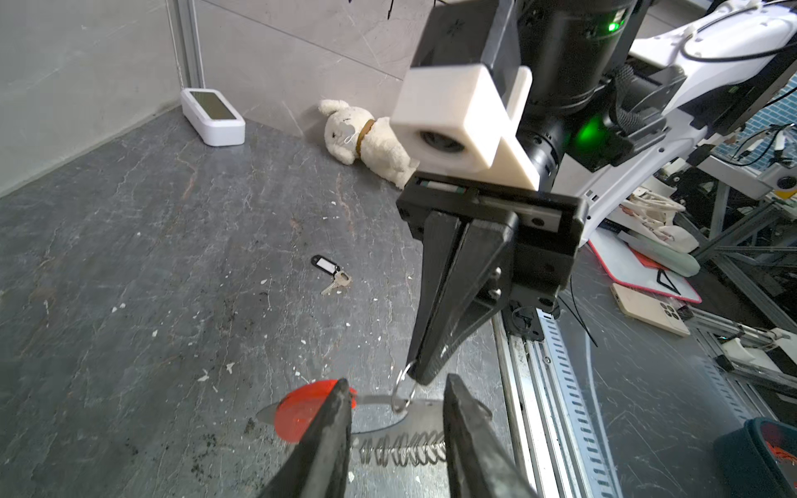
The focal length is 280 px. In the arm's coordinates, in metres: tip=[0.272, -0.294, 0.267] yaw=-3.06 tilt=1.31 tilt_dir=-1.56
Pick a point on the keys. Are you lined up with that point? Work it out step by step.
Keys: pixel (331, 272)
Going straight down, the gripper lands: below the picture
Offset right in the picture ≈ -0.038 m
Offset up in the picture ≈ 0.255 m
Picture right, in the arm's axes = (cos(yaw), sin(yaw)) = (cos(-3.06), sin(-3.06)) = (-0.997, -0.082)
Picture up, in the arm's axes = (-sin(yaw), cos(yaw)) = (0.082, -0.997)
Move = offset right · picture right + offset up · picture up = -0.038 · (-0.997, -0.082) + 0.255 · (0.082, -0.997) = (0.059, -0.251) m
New position = tip + move = (0.272, -0.294) + (0.059, -0.251) = (0.331, -0.545) m
Distance to move = √(0.059² + (-0.251)²) = 0.258 m
Lined up (within 0.02 m)? 0.258 ≥ 0.02, so no
